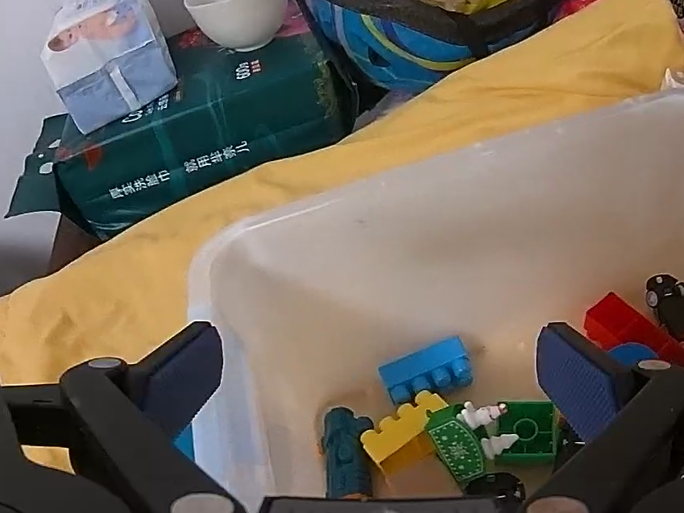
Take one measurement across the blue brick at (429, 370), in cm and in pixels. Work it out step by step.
Actual size ≈ 4.9 cm
Opposite edges: (384, 386), (469, 358)
Size in pixels = √((469 − 384)² + (386 − 358)²) = 89 px
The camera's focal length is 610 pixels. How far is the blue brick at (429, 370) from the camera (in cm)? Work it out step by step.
Depth = focal length × actual size / size in pixels = 610 × 4.9 / 89 = 33.6 cm
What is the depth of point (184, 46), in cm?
58.8
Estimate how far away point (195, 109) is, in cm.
47.6
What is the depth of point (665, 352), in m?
0.296
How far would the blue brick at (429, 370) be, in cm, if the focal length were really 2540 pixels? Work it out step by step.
Depth = focal length × actual size / size in pixels = 2540 × 4.9 / 89 = 139.8 cm
